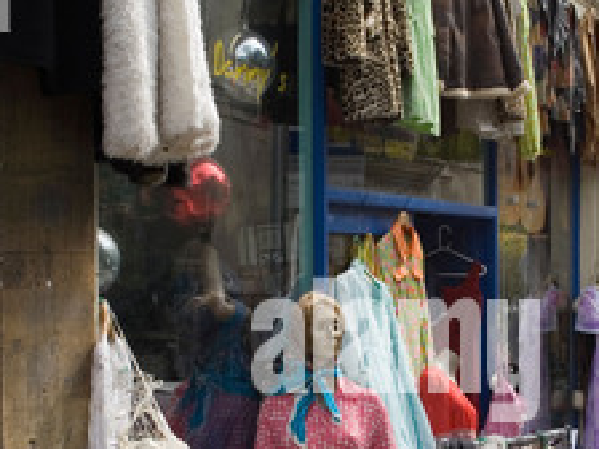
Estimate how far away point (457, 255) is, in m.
7.840
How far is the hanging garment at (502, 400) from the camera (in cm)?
768.0
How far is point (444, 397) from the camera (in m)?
6.309
